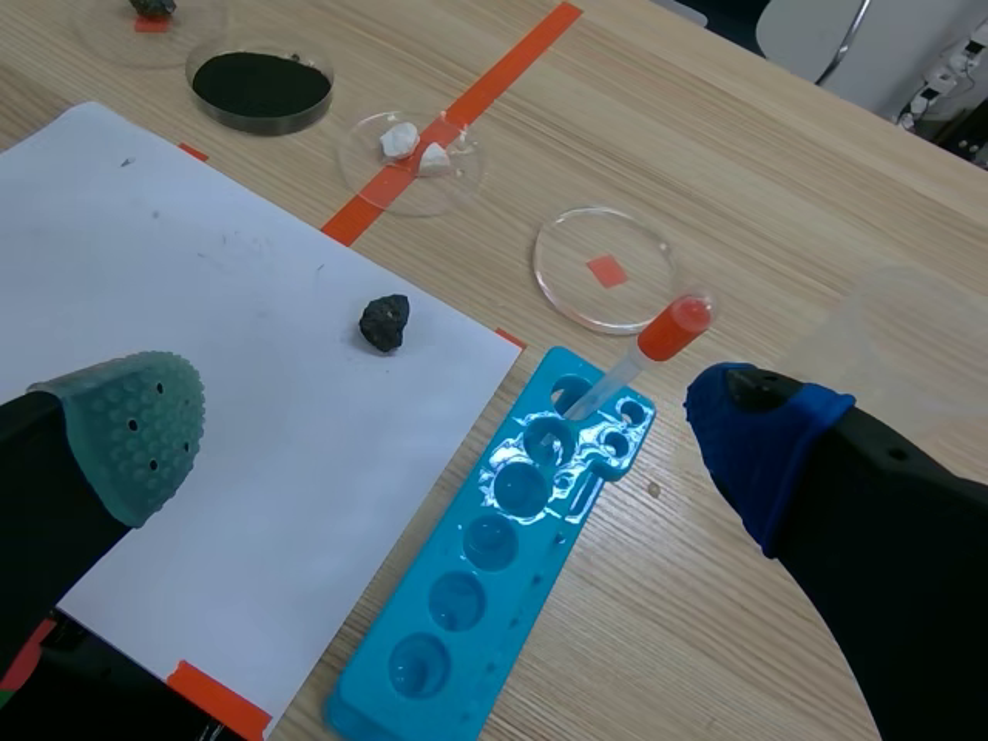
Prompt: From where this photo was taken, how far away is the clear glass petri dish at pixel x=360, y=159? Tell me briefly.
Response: I'd say 36.1 centimetres.

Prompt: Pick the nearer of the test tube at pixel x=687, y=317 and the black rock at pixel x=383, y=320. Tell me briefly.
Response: The test tube, it seems.

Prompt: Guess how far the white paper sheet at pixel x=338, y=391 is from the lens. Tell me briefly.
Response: Close to 28.8 centimetres.

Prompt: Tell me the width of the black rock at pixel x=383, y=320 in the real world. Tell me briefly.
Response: 2.2 centimetres, roughly.

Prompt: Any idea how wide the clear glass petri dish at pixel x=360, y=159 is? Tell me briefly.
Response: roughly 8.8 centimetres

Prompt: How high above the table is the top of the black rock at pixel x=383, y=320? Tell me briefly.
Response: Its top is 1.8 centimetres up.

